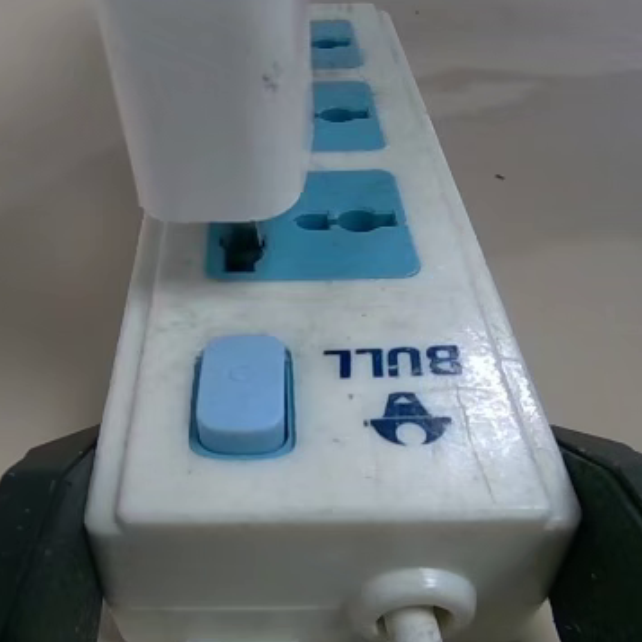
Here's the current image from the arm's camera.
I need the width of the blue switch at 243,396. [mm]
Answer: 12 millimetres
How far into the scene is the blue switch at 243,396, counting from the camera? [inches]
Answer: 3.4 inches
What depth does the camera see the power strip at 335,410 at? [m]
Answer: 0.088 metres
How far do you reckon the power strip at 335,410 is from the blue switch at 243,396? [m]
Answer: 0.012 metres
